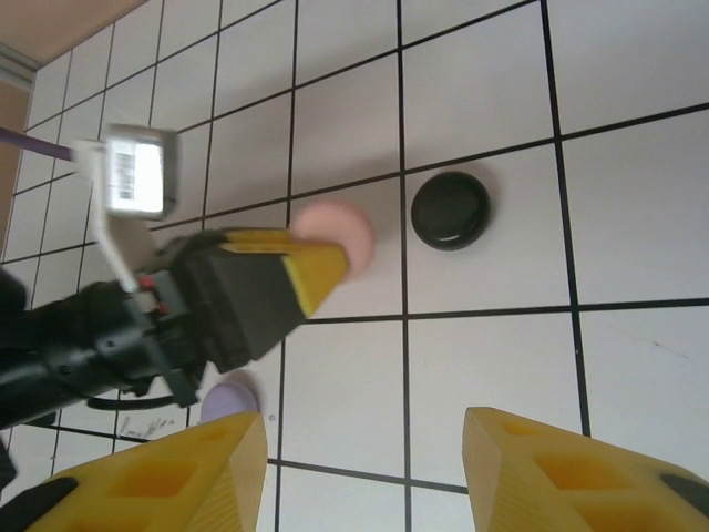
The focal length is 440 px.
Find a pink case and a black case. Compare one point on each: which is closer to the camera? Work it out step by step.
Pink case: at (338, 227), depth ≈ 23.8 cm
Black case: at (451, 208), depth ≈ 26.2 cm
Depths: 23.8 < 26.2
Closer: pink case
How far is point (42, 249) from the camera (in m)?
0.550
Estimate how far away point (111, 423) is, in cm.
41.6
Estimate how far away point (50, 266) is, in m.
0.530
